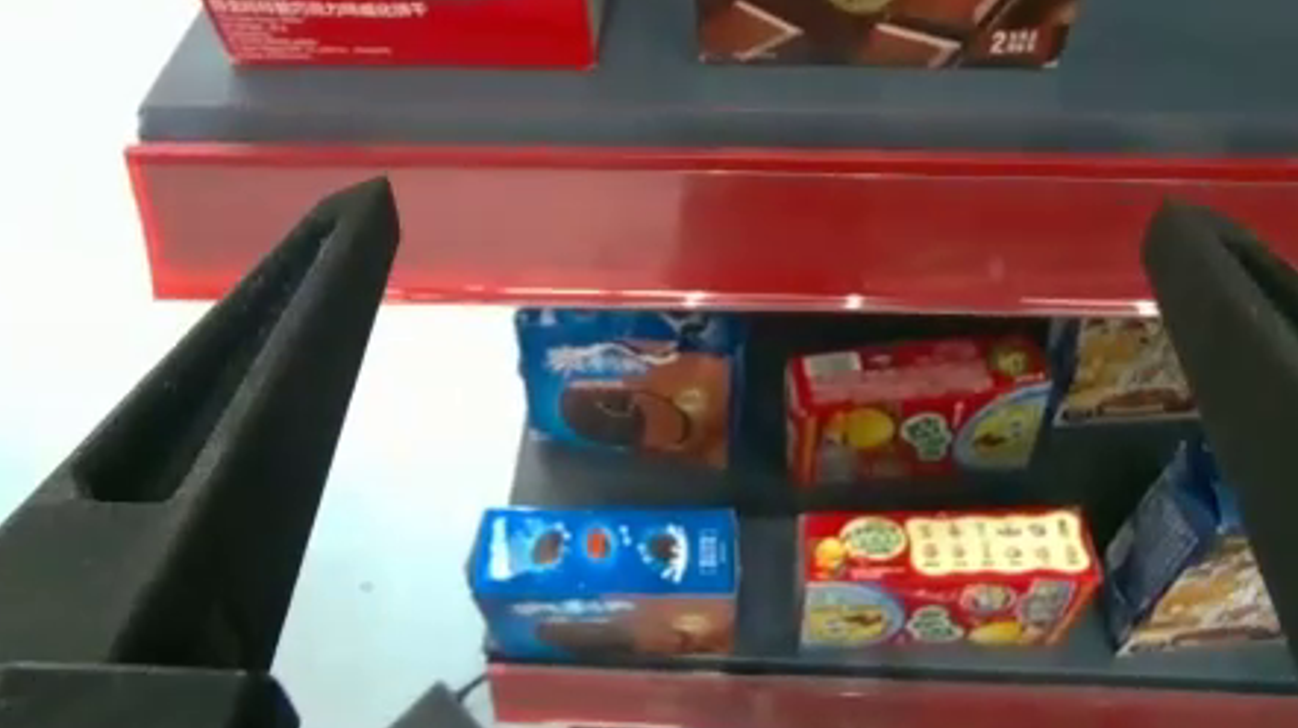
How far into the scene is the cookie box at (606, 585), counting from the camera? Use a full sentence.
Relative to the camera, the cookie box at (606, 585) sits at a depth of 47.8 centimetres.
